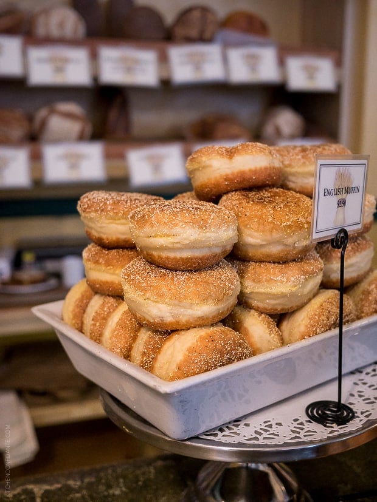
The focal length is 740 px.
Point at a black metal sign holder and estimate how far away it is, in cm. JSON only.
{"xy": [334, 407], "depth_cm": 68.4}
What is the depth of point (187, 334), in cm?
65.8
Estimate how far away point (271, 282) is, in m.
0.711
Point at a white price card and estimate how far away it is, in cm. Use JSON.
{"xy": [338, 195], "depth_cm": 68.6}
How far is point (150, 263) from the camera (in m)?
0.701
